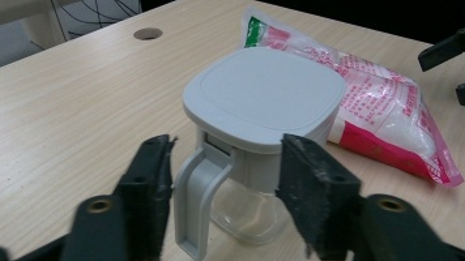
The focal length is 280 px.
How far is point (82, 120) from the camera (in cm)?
31.3
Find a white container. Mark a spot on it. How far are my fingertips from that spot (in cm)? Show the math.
Where the fingertips would meet: pixel (228, 154), depth ≈ 11.4 cm
White container: pixel (265, 94), depth ≈ 15.1 cm
Ahead = object depth − fingertip depth = 15.1 − 11.4 = 3.7 cm
Right of the fingertips ≈ 2.3 cm
Down from the fingertips ≈ -3.0 cm
Straight-line distance = √(ahead² + right² + down²) = √(3.7² + 2.3² + (-3.0)²) = 5.3 cm
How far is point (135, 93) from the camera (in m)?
0.351
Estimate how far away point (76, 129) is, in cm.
30.2
